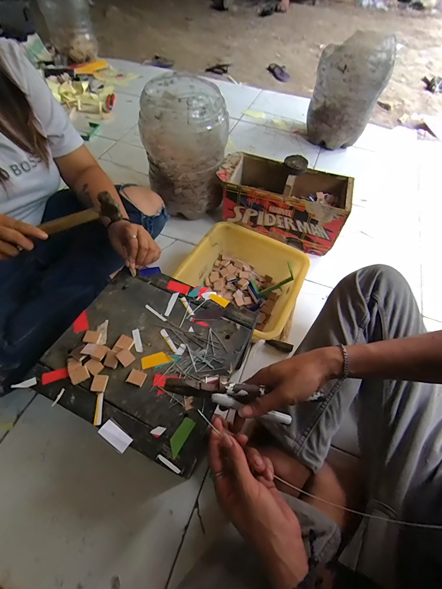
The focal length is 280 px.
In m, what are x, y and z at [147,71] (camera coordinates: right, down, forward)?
(-0.387, -1.166, 1.441)

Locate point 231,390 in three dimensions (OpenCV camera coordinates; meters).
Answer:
(0.014, 0.131, 0.374)

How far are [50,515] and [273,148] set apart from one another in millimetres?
1315

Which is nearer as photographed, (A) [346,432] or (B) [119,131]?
(A) [346,432]

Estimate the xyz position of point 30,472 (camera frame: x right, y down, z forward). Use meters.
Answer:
(-0.367, 0.342, 0.529)

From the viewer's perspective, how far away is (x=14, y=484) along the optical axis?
0.516 metres

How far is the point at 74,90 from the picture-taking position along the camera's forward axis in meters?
1.249

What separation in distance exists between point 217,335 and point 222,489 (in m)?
0.214

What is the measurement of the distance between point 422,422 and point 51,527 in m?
0.650

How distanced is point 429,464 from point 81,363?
1.775 ft

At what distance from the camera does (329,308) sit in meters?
0.545

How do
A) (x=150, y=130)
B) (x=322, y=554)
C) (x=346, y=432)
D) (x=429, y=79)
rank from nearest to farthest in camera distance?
1. (x=322, y=554)
2. (x=346, y=432)
3. (x=150, y=130)
4. (x=429, y=79)

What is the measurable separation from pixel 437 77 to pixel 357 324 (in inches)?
79.09

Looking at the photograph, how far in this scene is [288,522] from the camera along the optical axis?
12.35 inches

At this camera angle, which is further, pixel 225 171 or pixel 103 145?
pixel 103 145

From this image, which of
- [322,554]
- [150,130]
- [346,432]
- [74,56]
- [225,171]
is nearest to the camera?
[322,554]

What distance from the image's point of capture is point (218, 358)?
44.5 centimetres

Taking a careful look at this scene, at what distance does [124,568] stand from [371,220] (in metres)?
1.076

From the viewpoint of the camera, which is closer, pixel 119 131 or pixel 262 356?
pixel 262 356

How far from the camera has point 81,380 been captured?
0.412 m

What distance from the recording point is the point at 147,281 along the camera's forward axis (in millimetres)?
523

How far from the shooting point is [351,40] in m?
0.861

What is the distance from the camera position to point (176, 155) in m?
0.725
